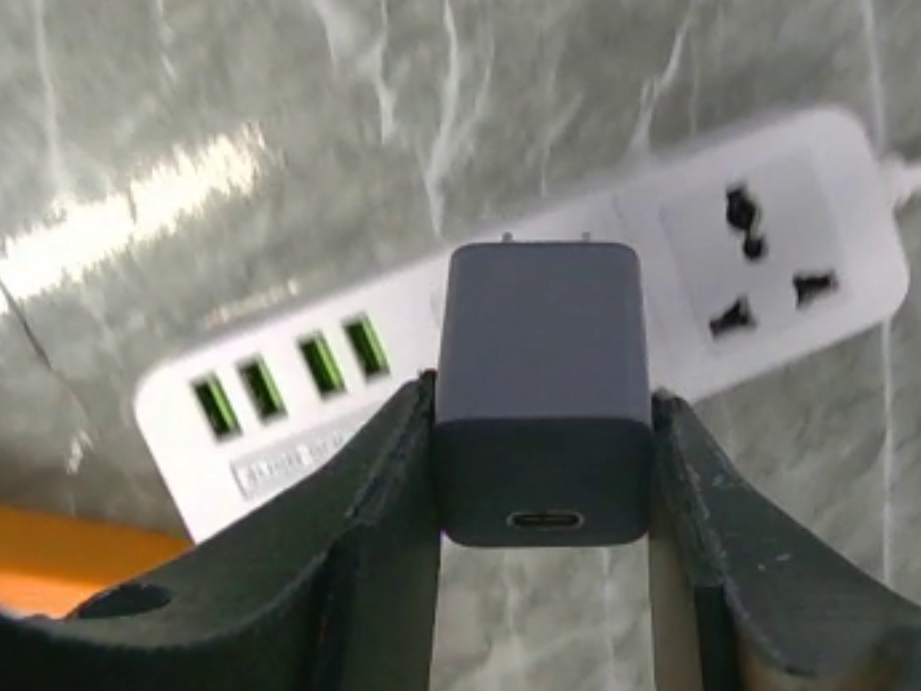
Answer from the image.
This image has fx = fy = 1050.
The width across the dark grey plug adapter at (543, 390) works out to 3 centimeters.
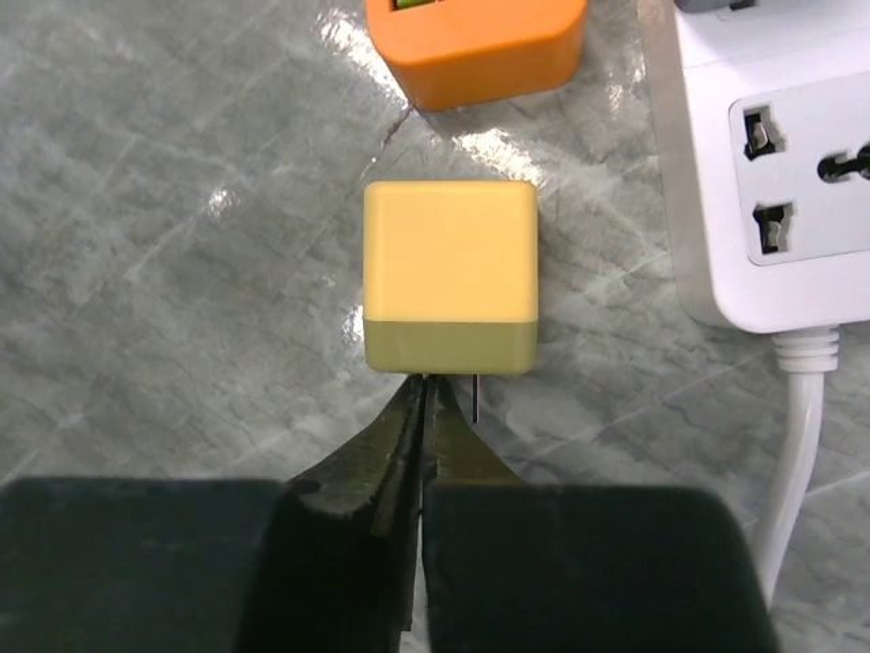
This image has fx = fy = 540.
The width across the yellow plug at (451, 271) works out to 4 centimeters.
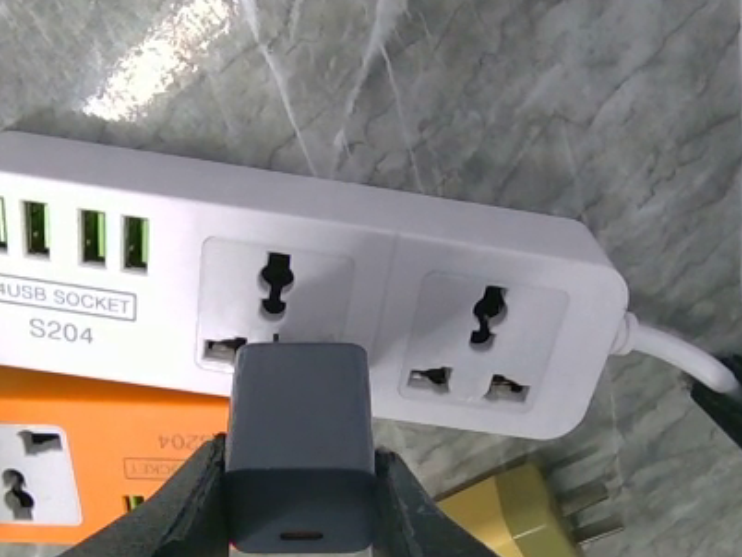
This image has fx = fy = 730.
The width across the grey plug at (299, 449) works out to 3 centimeters.
